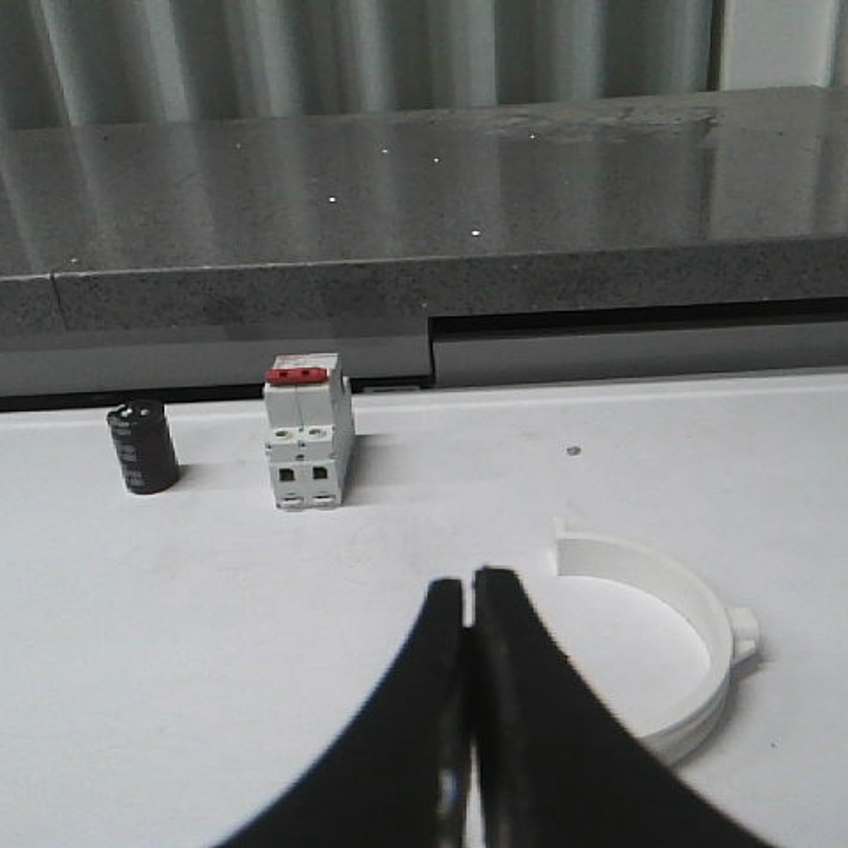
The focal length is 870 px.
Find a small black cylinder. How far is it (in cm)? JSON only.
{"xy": [143, 447], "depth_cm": 48.1}
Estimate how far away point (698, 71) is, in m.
1.01
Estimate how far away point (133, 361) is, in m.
0.58
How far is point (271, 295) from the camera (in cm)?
54.0
